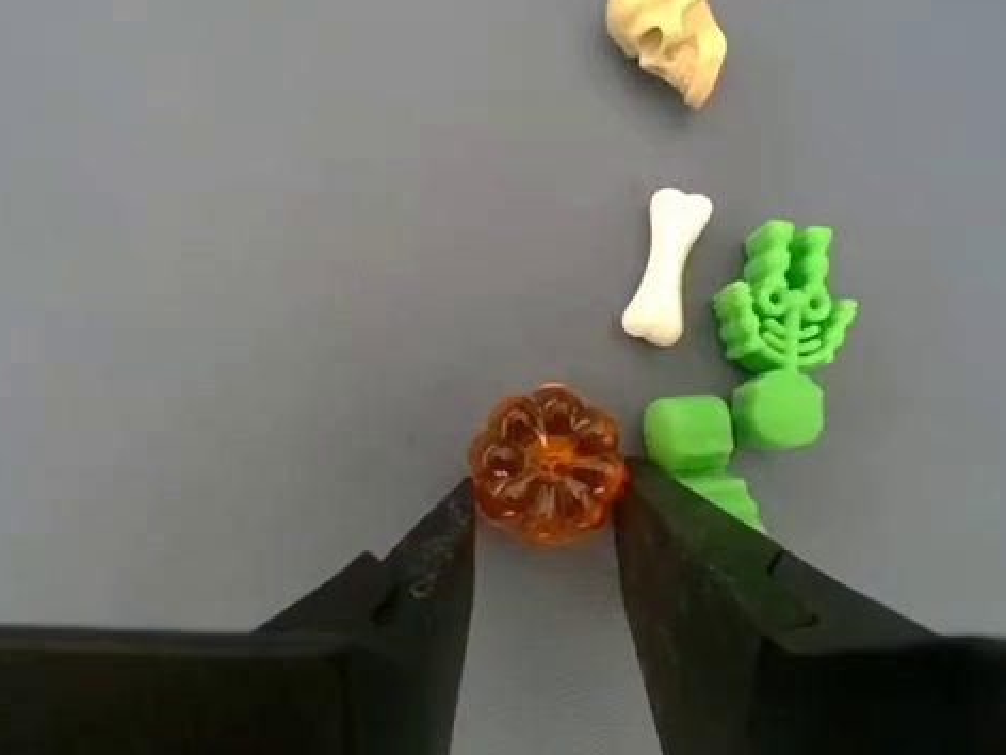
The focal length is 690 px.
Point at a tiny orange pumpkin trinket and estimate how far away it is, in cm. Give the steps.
Pixel: (546, 463)
Edge pixels: (484, 427), (611, 506)
Size in the image = √((611 - 484)² + (506 - 427)²) = 150 px
Actual size ≈ 2.1 cm
Depth = focal length · actual size / size in the image = 690 · 2.1 / 150 = 9.7 cm
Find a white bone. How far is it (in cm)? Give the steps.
Pixel: (678, 212)
Edge pixels: (648, 340), (684, 195)
Size in the image = √((684 - 648)² + (340 - 195)²) = 149 px
Actual size ≈ 2.4 cm
Depth = focal length · actual size / size in the image = 690 · 2.4 / 149 = 11.1 cm
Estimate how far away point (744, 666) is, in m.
0.060
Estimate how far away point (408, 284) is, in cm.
11.0
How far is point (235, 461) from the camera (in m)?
0.107
